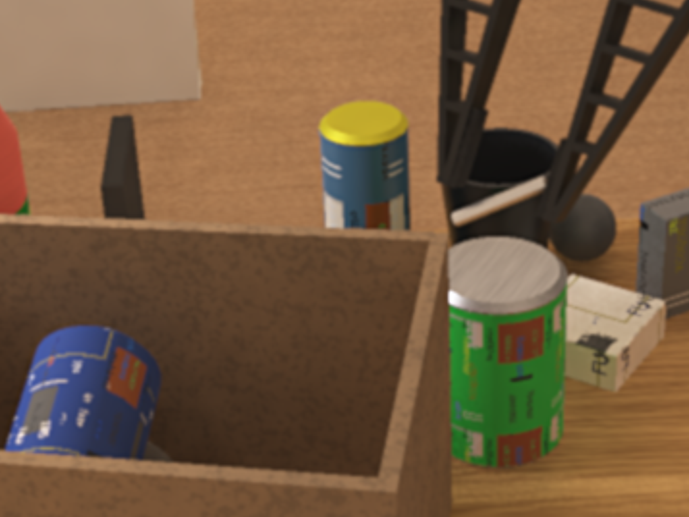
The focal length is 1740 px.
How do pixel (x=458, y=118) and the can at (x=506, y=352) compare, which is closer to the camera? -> Pixel (x=458, y=118).
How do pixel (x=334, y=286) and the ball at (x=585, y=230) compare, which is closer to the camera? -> Pixel (x=334, y=286).
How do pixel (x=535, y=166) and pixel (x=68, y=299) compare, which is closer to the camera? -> Pixel (x=68, y=299).
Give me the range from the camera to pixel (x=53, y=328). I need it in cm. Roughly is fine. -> Approx. 92 centimetres.
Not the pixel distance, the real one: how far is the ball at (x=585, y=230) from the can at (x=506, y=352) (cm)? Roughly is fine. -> Approx. 22 centimetres.
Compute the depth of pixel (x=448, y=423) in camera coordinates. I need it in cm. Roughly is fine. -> Approx. 91 centimetres.
